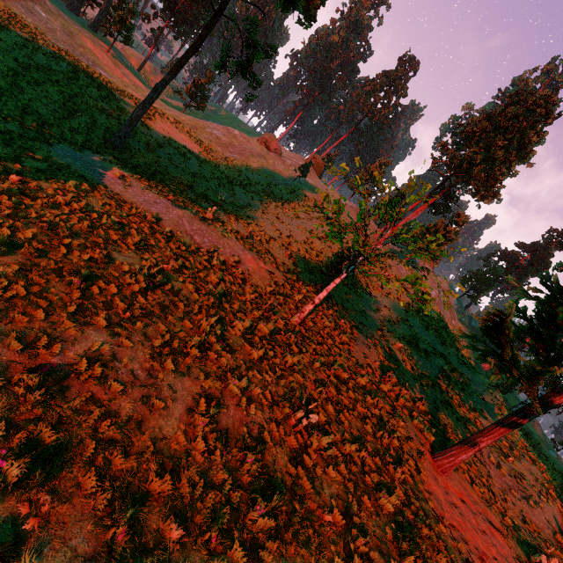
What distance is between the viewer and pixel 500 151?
30734 mm

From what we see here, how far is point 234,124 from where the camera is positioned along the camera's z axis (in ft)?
227

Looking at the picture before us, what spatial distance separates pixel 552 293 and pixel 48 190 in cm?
1892

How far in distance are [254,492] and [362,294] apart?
17.6 m

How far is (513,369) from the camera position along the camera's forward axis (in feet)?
26.0

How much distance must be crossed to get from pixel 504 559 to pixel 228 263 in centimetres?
1373

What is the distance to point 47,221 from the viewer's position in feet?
26.3

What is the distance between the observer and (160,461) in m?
4.75

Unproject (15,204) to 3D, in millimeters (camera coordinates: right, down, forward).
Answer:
(-7828, -2264, 8281)

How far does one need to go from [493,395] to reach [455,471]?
30.9 feet

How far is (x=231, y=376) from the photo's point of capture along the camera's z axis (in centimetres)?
671

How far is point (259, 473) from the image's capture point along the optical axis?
18.4ft

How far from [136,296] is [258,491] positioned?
5.29m

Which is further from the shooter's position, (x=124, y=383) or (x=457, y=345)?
(x=457, y=345)

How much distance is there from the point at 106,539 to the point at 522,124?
47.4 m

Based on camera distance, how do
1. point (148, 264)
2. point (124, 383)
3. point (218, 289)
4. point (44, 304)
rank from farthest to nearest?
point (218, 289) → point (148, 264) → point (44, 304) → point (124, 383)

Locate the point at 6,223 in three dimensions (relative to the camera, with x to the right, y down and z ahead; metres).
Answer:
(-7.09, -1.51, 7.26)

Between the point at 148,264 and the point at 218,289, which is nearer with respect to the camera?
the point at 148,264

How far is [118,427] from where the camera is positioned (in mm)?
4781

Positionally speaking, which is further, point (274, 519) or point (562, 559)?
point (562, 559)

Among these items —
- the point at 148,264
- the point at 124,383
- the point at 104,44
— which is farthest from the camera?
the point at 104,44

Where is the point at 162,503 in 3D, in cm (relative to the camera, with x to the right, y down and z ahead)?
(-184, 343, 434)

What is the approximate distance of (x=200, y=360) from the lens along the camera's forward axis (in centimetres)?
668
